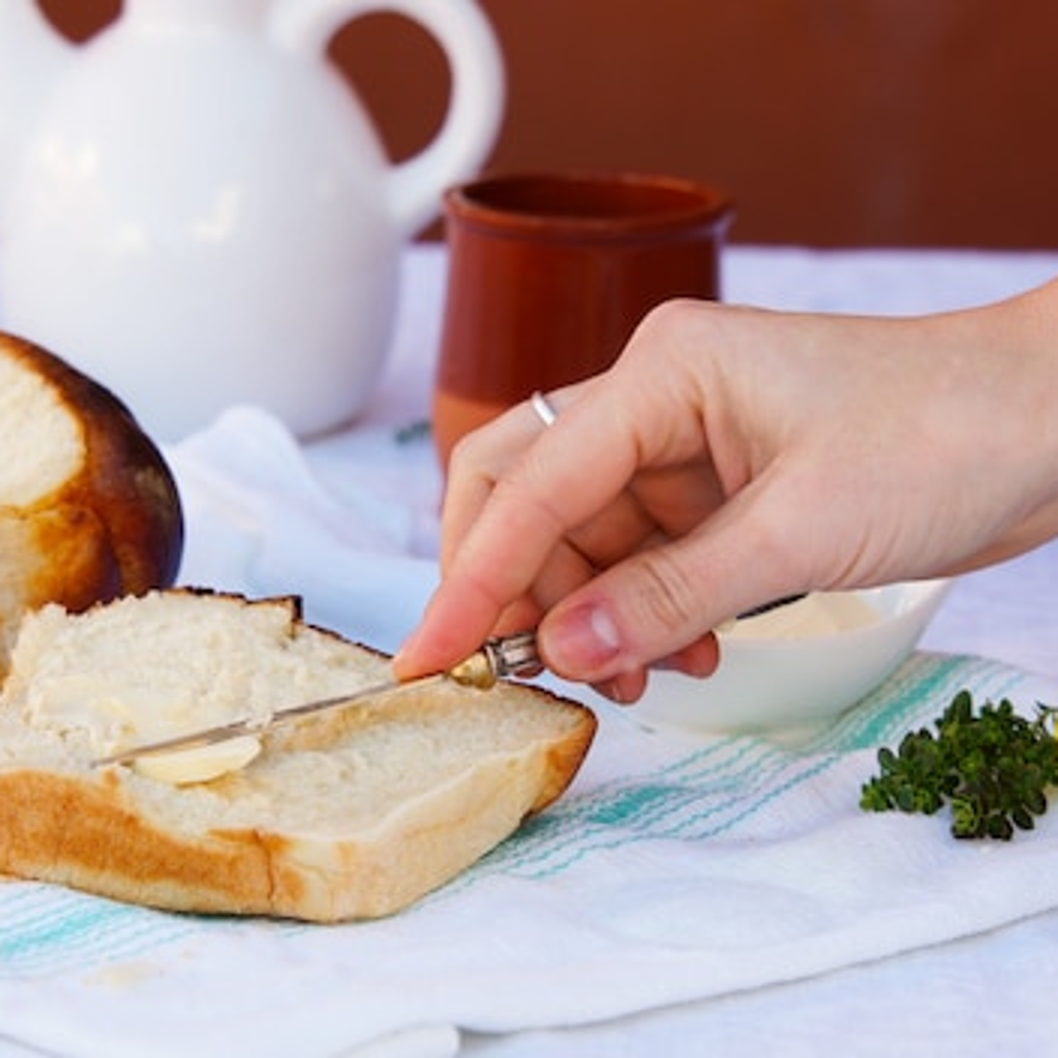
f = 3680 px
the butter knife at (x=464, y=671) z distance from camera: 75.5 centimetres.
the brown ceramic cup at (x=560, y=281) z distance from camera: 94.9 centimetres.
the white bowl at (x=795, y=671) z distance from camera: 80.7 centimetres.
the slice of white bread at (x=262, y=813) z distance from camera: 72.8 centimetres.
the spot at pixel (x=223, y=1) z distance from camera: 102.3 centimetres.
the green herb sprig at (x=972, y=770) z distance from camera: 75.3 centimetres.
